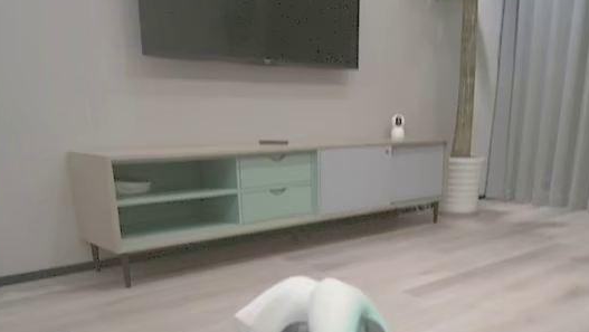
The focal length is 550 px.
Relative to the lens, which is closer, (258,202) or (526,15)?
(258,202)

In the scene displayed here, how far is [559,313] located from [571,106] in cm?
247.5

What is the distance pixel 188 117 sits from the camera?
8.759 feet

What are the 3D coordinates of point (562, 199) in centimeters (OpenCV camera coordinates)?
(188.6, 22.3, 382.0)

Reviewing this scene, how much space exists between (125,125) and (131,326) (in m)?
1.039

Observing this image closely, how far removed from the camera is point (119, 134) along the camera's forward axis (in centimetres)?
246.8

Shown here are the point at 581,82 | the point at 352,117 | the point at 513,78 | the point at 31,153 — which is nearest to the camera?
the point at 31,153

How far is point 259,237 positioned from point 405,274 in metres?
1.002

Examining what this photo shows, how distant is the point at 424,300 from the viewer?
1.872 m

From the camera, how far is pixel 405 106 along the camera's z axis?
11.772 feet

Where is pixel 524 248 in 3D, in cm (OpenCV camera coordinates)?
(112.0, 39.1, 260.7)

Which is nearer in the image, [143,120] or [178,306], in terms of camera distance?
[178,306]

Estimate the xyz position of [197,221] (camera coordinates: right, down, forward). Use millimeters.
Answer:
(-419, 242, 2410)

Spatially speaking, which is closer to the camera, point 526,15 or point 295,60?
point 295,60

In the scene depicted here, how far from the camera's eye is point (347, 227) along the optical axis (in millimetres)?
3208

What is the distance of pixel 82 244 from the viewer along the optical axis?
2.371 meters

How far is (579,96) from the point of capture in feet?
12.343

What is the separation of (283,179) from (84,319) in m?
1.105

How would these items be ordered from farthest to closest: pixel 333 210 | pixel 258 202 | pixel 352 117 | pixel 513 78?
pixel 513 78 → pixel 352 117 → pixel 333 210 → pixel 258 202

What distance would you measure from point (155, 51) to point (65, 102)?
41.9 cm

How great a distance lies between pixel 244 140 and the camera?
9.391 ft

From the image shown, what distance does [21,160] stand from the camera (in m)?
2.232

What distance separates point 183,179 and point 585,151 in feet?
9.087
